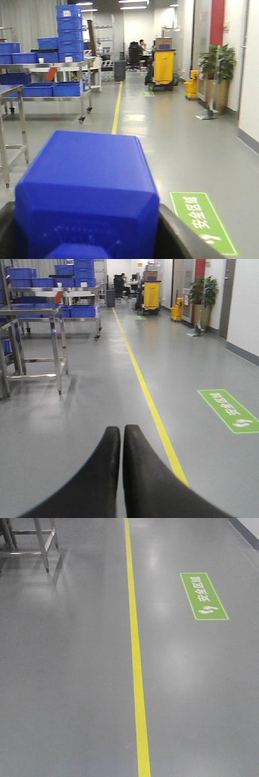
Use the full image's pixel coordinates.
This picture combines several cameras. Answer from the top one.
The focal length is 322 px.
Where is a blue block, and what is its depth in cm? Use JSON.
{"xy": [84, 189], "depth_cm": 9.7}
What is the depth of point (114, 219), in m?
0.09
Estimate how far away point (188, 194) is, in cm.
225.4
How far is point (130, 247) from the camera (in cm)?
9.0
